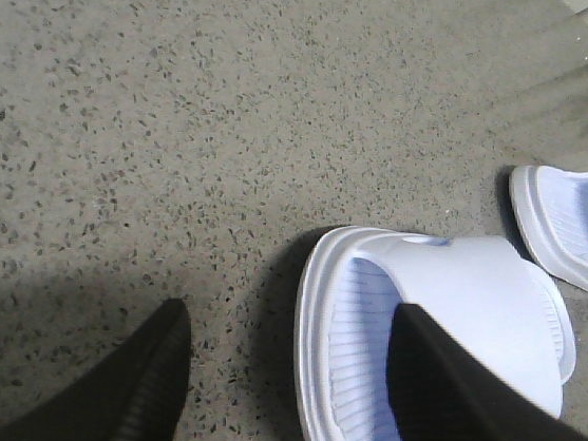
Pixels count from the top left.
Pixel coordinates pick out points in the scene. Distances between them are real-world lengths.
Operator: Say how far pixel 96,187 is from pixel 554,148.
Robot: ~0.455 metres
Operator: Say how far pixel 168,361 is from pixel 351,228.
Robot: ~0.153 metres
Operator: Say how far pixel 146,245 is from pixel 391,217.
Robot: ~0.147 metres
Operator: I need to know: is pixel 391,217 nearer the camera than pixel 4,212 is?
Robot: no
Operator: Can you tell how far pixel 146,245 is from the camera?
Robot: ~0.179 metres
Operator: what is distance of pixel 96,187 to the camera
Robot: ~0.172 metres
